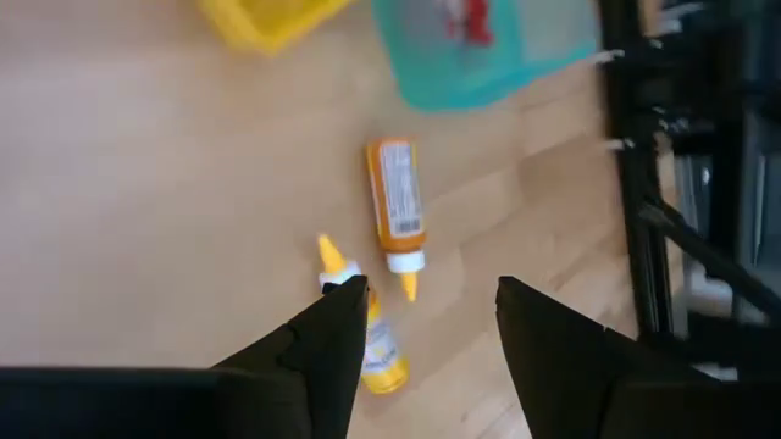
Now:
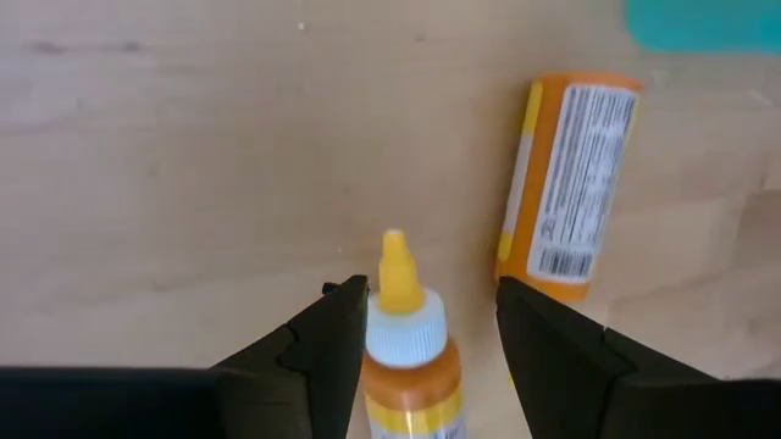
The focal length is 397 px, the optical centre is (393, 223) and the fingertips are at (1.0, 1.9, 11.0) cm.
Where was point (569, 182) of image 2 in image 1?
[394, 189]
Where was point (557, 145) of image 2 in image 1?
[383, 173]
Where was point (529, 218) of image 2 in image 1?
[384, 210]
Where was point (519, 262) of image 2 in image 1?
[386, 233]
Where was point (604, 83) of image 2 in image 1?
[395, 140]
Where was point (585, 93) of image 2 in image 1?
[387, 147]
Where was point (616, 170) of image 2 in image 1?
[413, 178]
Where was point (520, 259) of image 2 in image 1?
[387, 231]
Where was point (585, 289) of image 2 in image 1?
[423, 236]
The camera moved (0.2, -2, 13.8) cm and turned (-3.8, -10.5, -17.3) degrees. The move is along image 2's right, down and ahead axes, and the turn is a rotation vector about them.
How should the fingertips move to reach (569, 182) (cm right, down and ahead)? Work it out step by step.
Same point in image 1: (394, 189)
Lens distortion: small
Without the rotation = (394, 189) rotated by (3.8, 10.5, 17.3) degrees = (481, 175)
Shift in x = 481 - 569 = -88 px
Pixels from centre = 481 - 393 = 88 px
Depth = (focal length × move right - pixels from centre × move ahead) / shift = (397 × 0.2 - 88 × 13.8) / (-88) = (79.4 - 1214.4) / (-88) = -1135 / (-88) = 12.9 cm
Right of the camera = (x - centre x) × depth / focal length = (569 - 393) × 12.9 / 397 = 5.7 cm
Down from the camera = (y - centre y) × depth / focal length = (182 - 223) × 12.9 / 397 = -1.3 cm
Offset = (right, down, depth) - fingertips = (5.7, -1.3, 12.9) - (1.0, 1.9, 11.0) = (4.7, -3.2, 1.9) cm
Is that point where the fingertips would close? no
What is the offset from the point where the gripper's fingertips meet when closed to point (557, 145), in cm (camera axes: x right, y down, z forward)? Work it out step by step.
Same point in image 1: (383, 173)
Lens distortion: small
Without the rotation = (383, 173) rotated by (3.8, 10.5, 17.3) degrees = (475, 156)
Shift in x = 475 - 557 = -82 px
Pixels from centre = 475 - 393 = 82 px
Depth = (focal length × move right - pixels from centre × move ahead) / shift = (397 × 0.2 - 82 × 13.8) / (-82) = (79.4 - 1131.6) / (-82) = -1052.2 / (-82) = 12.8 cm
Right of the camera = (x - centre x) × depth / focal length = (557 - 393) × 12.8 / 397 = 5.3 cm
Down from the camera = (y - centre y) × depth / focal length = (145 - 223) × 12.8 / 397 = -2.5 cm
Offset = (right, down, depth) - fingertips = (5.3, -2.5, 12.8) - (1.0, 1.9, 11.0) = (4.3, -4.4, 1.8) cm
Is that point where the fingertips would close? no
